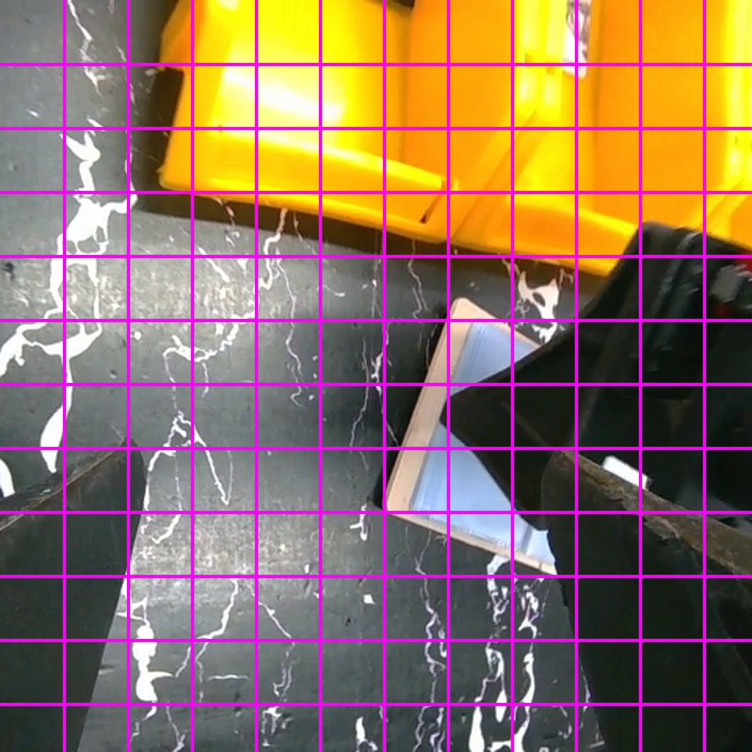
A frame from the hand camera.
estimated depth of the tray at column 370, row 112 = 29.9 centimetres
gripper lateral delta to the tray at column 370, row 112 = right by 1.2 centimetres
